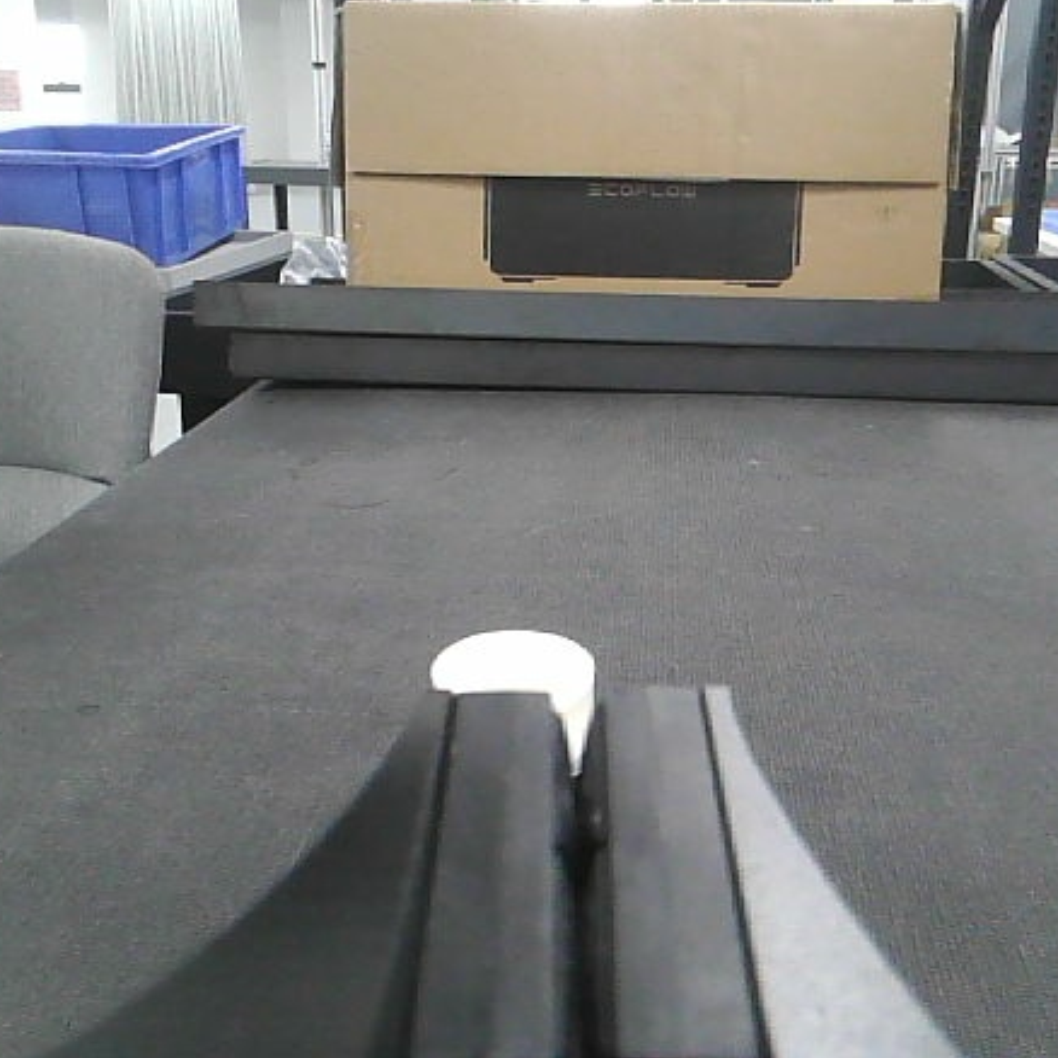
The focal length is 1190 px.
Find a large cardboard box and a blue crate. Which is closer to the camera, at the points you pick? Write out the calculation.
Large cardboard box: pixel (752, 148), depth ≈ 88.2 cm
Blue crate: pixel (155, 189), depth ≈ 137.8 cm
Depths: 88.2 < 137.8
Closer to the camera: large cardboard box
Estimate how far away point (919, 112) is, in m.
0.874
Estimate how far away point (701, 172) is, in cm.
88.5
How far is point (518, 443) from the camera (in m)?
0.796
